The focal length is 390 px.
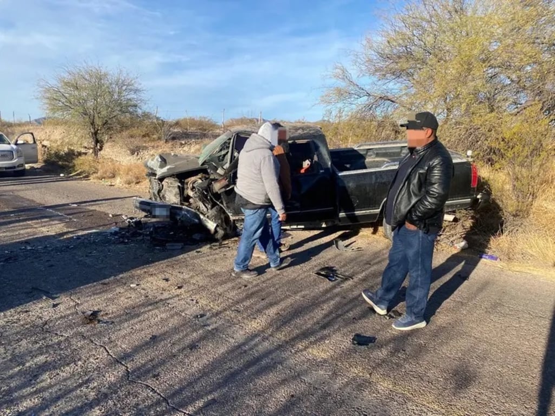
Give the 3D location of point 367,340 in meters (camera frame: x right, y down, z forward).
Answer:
(0.75, 1.11, 3.27)

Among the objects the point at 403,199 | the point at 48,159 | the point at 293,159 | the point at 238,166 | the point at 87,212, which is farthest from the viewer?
the point at 48,159

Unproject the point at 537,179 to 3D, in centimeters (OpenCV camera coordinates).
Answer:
(417, -46, 630)

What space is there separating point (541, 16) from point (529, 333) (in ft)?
27.3

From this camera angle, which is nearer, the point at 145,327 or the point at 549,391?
the point at 549,391

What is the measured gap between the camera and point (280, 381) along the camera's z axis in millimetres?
2713

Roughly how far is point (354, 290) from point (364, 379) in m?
1.69

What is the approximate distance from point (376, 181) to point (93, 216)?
221 inches

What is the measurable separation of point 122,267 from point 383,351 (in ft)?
11.1

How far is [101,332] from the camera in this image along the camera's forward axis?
3.34 meters

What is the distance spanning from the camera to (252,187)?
14.7 feet

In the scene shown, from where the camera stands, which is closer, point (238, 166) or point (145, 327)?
point (145, 327)

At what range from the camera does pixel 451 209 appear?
6.03 metres

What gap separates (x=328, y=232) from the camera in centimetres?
695

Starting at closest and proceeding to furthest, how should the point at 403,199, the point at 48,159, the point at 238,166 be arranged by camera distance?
the point at 403,199 → the point at 238,166 → the point at 48,159

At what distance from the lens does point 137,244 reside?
6010mm

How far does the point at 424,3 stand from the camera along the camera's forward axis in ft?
38.6

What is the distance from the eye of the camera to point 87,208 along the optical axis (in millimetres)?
8778

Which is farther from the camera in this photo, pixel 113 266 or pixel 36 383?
pixel 113 266

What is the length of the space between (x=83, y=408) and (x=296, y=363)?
1.44 meters

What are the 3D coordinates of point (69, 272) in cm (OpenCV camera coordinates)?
(-254, 78, 479)

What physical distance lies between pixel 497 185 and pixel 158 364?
19.7 ft

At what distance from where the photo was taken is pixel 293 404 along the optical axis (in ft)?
8.13
